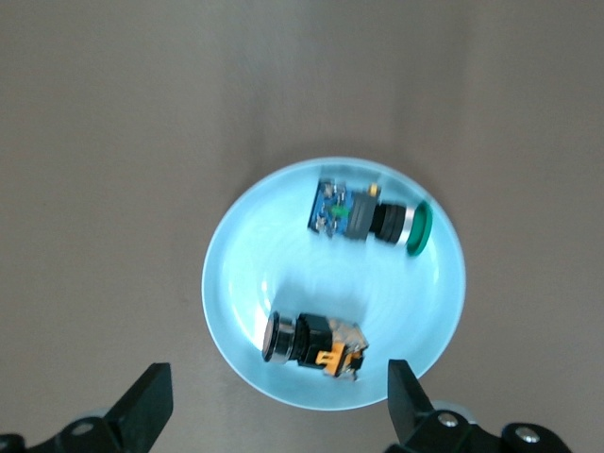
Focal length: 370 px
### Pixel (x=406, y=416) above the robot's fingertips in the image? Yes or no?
No.

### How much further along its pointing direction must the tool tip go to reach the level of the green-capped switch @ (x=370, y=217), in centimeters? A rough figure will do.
Around 8 centimeters to go.

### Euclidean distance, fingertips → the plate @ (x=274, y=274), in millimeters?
111 millimeters away.

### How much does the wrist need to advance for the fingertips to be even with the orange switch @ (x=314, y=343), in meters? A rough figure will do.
Something like 0.08 meters.

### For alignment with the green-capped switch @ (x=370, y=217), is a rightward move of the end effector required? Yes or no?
Yes

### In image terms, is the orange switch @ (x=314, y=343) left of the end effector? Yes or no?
No

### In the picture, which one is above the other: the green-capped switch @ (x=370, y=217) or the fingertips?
In the picture, the green-capped switch @ (x=370, y=217) is above the fingertips.

